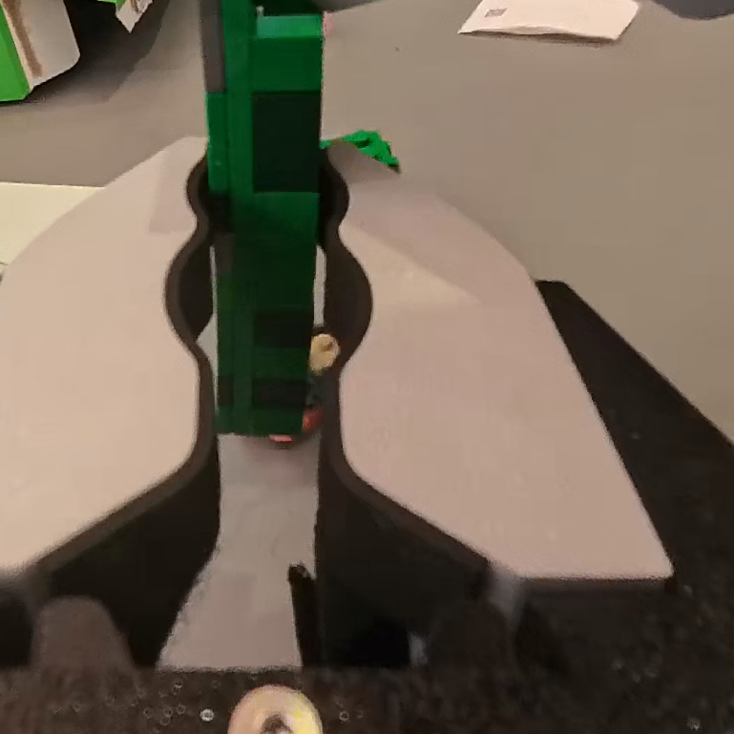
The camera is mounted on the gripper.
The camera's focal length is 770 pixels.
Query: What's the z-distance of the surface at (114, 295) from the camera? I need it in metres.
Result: 0.09 m
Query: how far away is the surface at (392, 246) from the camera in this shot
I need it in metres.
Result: 0.10 m
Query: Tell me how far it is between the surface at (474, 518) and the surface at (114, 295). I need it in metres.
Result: 0.05 m
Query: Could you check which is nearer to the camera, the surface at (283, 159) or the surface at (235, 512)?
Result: The surface at (283, 159)
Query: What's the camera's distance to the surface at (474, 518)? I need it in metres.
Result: 0.07 m
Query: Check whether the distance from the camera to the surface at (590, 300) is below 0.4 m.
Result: Yes
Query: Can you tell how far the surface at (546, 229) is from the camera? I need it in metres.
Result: 0.30 m
